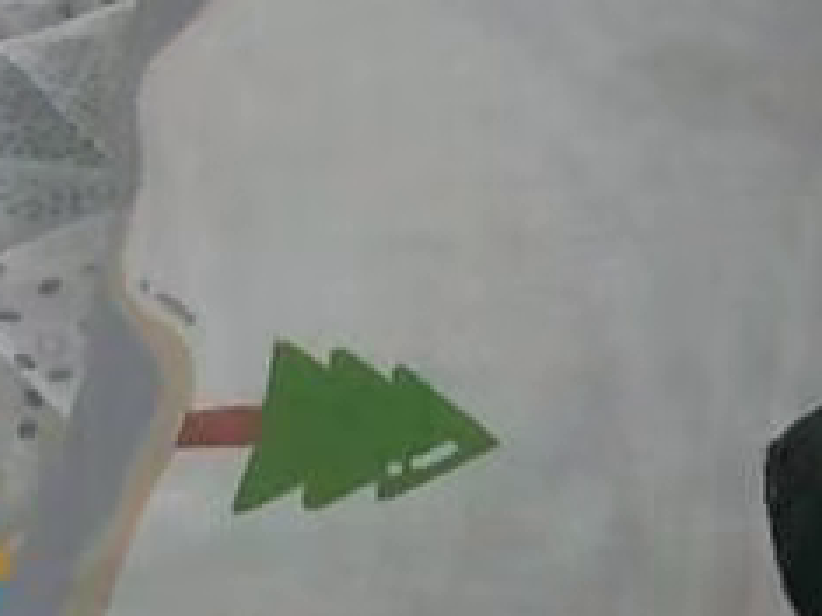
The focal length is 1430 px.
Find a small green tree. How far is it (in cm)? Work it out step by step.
Pixel: (334, 432)
Edges: (183, 425), (480, 425)
Apparent span = 480 - 183 = 297 px
True span ≈ 5.7 cm
Distance from the camera = focal length × true span / apparent span = 1430 × 5.7 / 297 = 27.4 cm
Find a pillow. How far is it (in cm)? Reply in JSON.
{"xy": [631, 92], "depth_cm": 30.8}
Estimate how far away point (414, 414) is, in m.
0.27
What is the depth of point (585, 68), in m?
0.32
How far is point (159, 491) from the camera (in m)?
0.27
